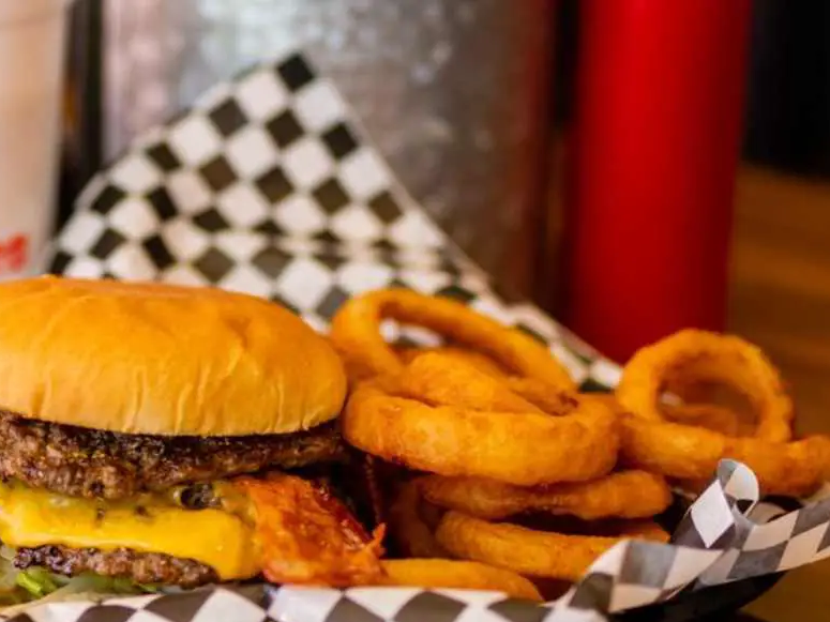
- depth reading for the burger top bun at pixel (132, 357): 571 mm
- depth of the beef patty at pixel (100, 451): 571 mm
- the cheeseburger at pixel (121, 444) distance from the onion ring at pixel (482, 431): 95 mm
